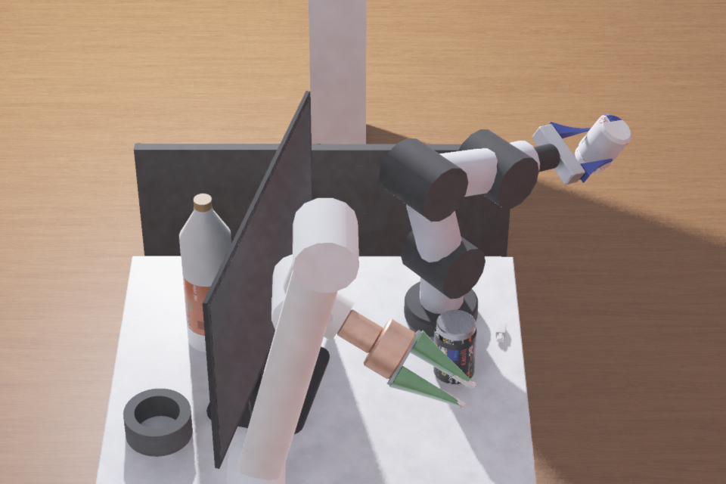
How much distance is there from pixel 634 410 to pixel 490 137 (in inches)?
47.43

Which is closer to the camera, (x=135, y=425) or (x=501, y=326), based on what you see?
(x=135, y=425)

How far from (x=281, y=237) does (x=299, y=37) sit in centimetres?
242.5

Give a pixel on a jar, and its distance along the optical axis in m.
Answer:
(456, 342), 2.936 m

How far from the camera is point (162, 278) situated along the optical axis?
321.9cm

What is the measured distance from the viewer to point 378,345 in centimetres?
250.6

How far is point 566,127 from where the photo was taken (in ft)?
10.482

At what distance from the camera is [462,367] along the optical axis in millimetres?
2972

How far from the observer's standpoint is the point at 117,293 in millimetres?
4329

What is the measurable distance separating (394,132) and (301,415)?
80.09 inches

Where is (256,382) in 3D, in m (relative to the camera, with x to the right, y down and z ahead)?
(-0.182, 0.240, 2.962)

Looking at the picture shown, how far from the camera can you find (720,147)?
4.813 meters

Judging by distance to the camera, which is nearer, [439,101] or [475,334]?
[475,334]

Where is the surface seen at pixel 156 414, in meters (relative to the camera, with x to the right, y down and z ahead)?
(-0.350, 0.294, 2.938)

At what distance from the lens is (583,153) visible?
321.9 cm

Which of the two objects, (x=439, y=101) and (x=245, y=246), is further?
(x=439, y=101)

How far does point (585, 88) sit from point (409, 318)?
2.096 m

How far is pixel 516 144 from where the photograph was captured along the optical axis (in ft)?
10.048
